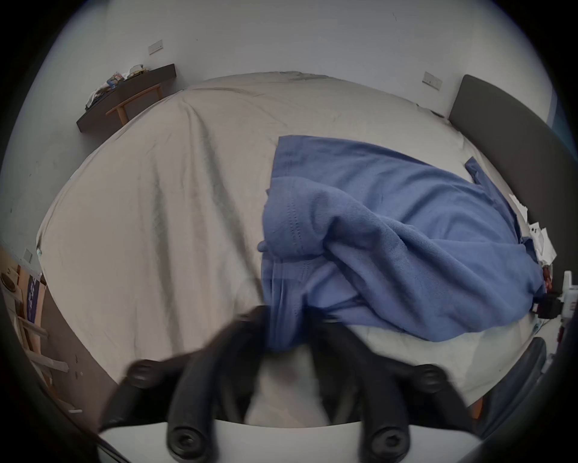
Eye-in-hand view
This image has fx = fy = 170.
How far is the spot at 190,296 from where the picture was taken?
11.1 cm

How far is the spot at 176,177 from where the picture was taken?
18.4 cm

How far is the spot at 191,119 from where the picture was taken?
30.1 cm

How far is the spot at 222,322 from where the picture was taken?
10.4 cm

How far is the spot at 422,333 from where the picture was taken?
10.0 cm

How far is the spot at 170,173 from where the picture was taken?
18.9 cm

